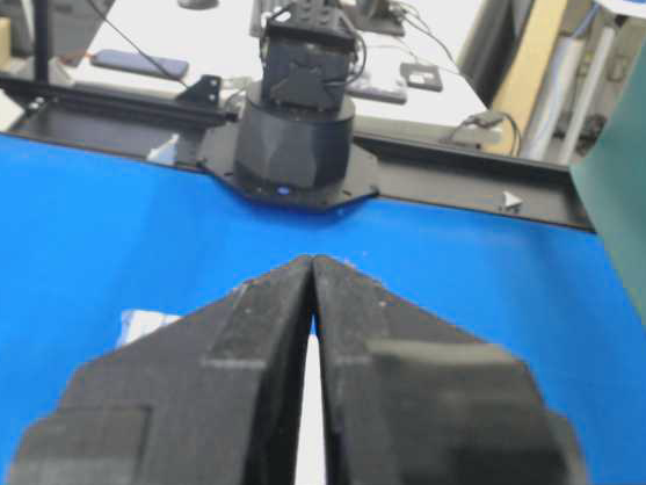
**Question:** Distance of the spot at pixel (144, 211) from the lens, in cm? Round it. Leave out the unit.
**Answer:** 78

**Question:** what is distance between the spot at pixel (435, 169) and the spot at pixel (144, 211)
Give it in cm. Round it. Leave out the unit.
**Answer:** 40

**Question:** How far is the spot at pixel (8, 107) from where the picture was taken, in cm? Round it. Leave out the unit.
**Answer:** 100

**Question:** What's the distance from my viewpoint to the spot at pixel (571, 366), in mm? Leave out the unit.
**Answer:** 655

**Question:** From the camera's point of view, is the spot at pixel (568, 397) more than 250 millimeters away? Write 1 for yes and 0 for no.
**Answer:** 1

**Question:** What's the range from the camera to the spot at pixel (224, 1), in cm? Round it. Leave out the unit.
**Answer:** 160

